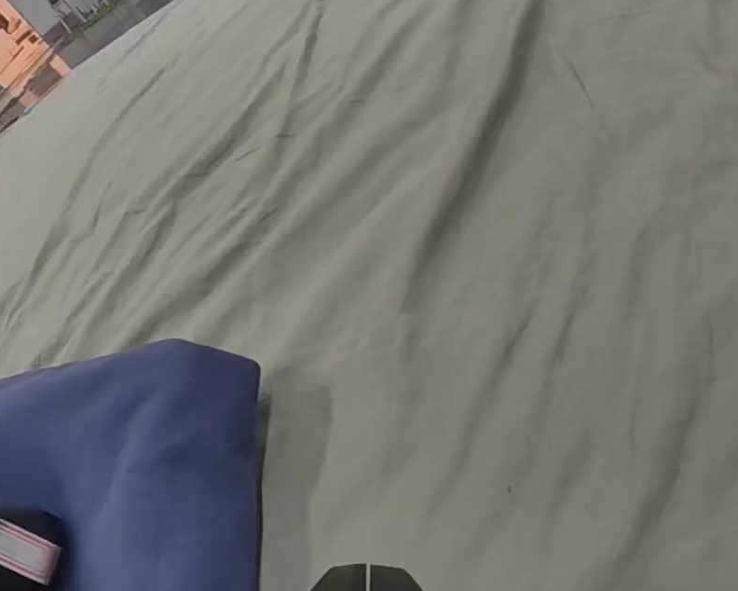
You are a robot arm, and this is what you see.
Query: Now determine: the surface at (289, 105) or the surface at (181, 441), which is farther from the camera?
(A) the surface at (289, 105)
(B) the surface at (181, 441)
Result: A
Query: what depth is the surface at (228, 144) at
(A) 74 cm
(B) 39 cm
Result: B
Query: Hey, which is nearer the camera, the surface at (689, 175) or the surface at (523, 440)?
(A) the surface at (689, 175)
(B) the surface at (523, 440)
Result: B
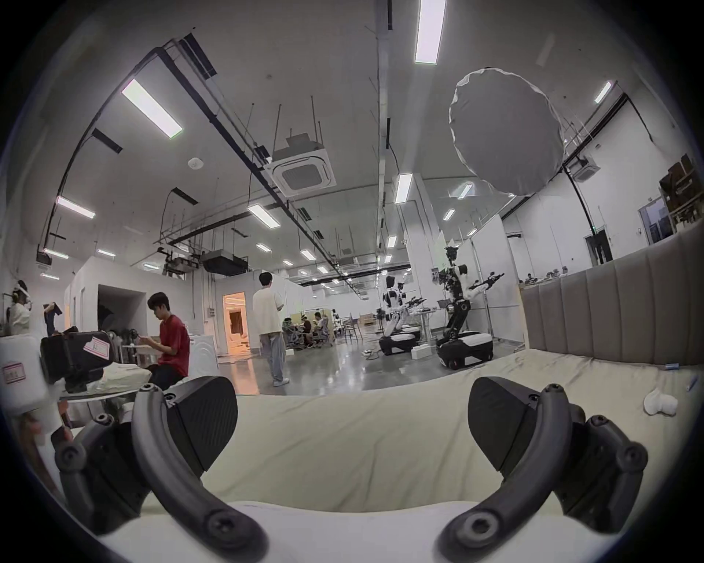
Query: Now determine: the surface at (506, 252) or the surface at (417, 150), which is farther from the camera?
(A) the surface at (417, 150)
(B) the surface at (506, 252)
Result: A
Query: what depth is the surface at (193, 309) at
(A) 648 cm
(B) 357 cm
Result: A
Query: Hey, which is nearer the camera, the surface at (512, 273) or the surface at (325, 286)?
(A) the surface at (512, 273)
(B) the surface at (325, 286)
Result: A
